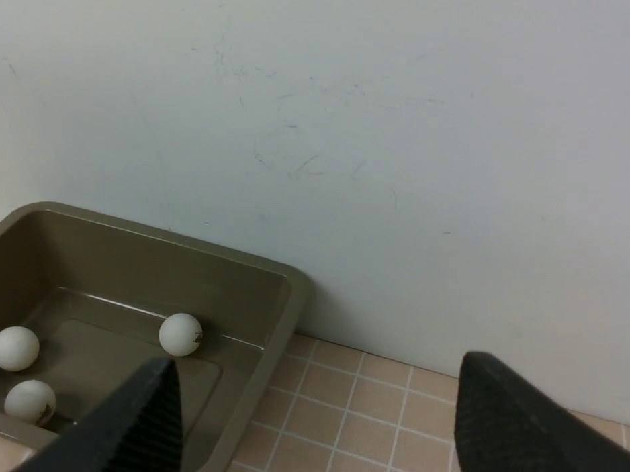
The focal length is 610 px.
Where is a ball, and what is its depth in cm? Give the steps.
Location: (181, 335)
Edges: (165, 350), (195, 319)
Apparent size = √((195 - 165)² + (350 - 319)²) = 43 px
Real size ≈ 4.0 cm
Distance from the camera = focal length × real size / apparent size = 610 × 4.0 / 43 = 56.7 cm
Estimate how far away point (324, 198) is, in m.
0.502
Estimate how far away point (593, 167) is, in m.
0.416
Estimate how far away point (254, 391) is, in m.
0.455
